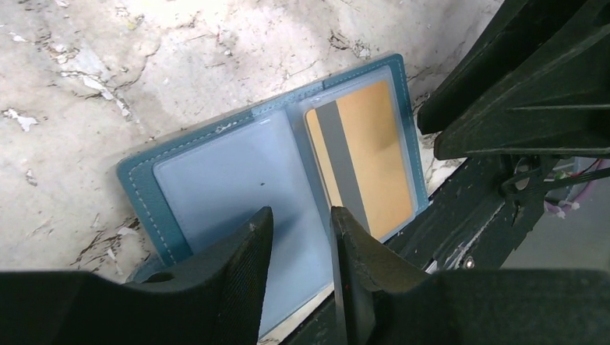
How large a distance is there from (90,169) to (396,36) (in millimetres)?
170

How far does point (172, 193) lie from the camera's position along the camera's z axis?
13.2 centimetres

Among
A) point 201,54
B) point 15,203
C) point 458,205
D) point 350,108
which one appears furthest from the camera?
point 458,205

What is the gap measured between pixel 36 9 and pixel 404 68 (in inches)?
6.90

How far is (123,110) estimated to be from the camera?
12.7 cm

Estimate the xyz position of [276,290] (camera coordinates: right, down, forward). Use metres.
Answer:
(-0.014, 0.058, 0.166)

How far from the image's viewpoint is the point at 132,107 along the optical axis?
12.8cm

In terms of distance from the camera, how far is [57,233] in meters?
0.121

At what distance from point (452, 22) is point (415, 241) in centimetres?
15.2

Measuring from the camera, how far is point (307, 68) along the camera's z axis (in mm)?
167

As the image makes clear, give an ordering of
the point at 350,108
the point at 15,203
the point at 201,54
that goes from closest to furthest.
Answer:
the point at 15,203, the point at 201,54, the point at 350,108

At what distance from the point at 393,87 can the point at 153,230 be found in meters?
0.138

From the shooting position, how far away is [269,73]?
15.6cm

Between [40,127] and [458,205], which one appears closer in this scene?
[40,127]

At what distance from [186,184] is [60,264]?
51 millimetres

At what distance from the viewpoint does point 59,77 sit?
0.115 m

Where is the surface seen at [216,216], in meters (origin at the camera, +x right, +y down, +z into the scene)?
(-0.037, 0.019, 0.143)

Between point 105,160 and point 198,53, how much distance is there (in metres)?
0.054

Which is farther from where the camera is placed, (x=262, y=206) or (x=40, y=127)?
(x=262, y=206)

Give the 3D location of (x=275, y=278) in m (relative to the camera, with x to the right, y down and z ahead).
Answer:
(-0.014, 0.051, 0.164)

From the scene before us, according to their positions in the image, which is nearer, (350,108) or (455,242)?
(350,108)

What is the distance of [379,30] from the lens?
189mm

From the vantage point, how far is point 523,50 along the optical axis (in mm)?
159
